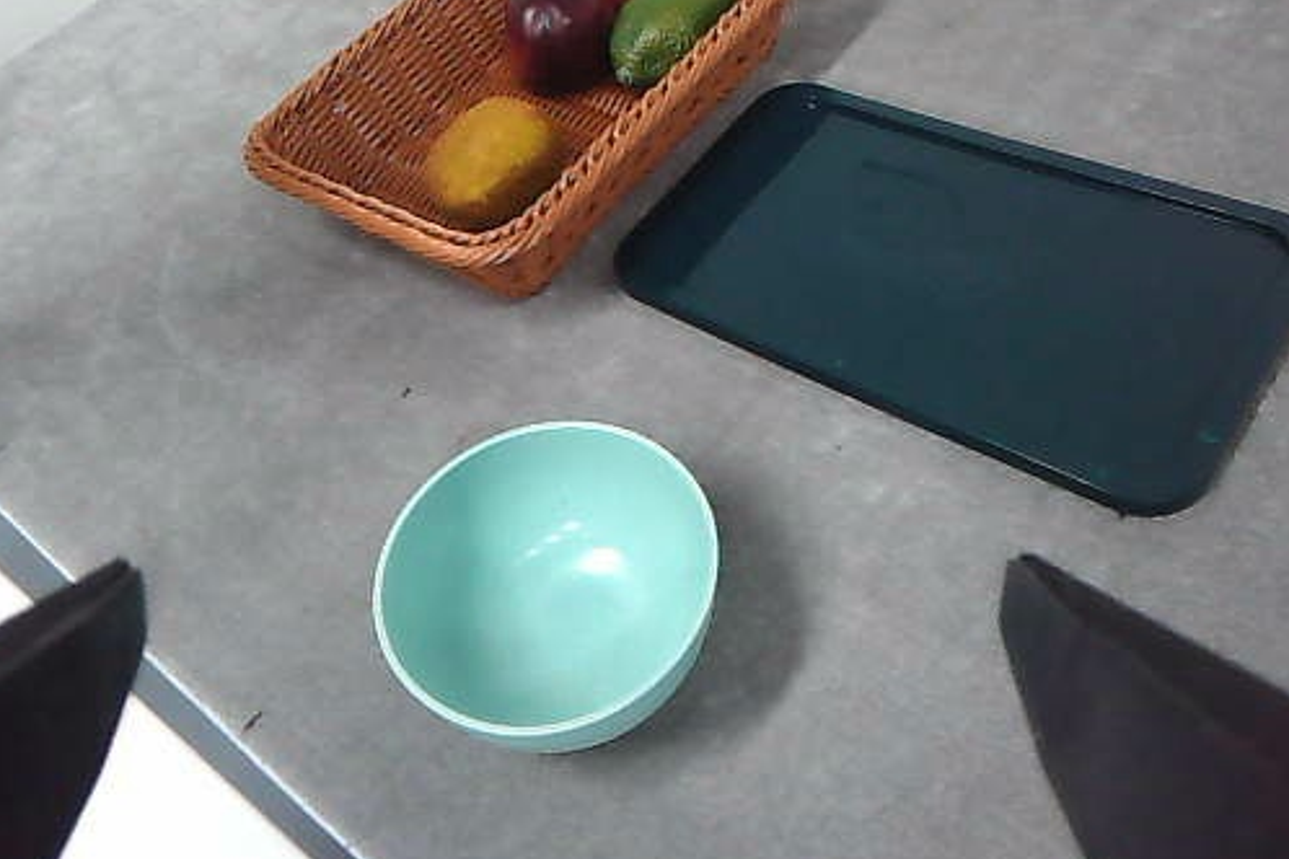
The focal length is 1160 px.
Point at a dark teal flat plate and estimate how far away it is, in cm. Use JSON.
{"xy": [979, 280], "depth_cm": 50.2}
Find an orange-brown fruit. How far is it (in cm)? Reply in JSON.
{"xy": [490, 153], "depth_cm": 55.1}
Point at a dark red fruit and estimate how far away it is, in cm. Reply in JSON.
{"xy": [555, 24], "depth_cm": 60.2}
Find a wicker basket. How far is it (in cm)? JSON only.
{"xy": [386, 138], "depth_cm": 64.2}
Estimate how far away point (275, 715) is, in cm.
44.2
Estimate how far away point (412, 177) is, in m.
0.632
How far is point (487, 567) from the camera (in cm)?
43.7
